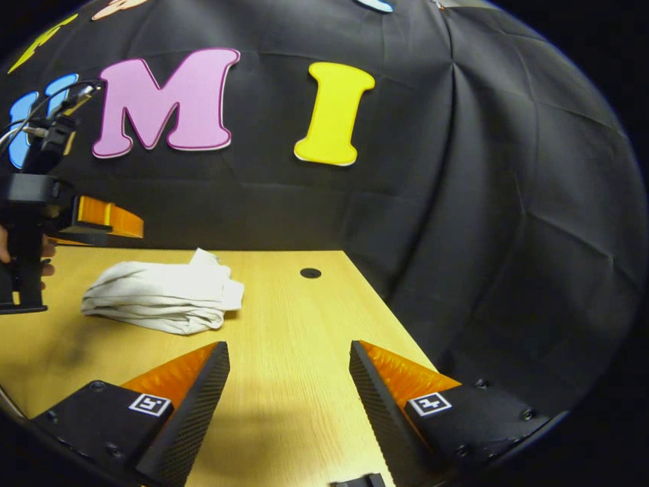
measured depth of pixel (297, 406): 245 mm.
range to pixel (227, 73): 377 mm.
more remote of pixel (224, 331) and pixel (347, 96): Pixel (347, 96).
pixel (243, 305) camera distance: 435 mm.
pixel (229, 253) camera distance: 636 mm.
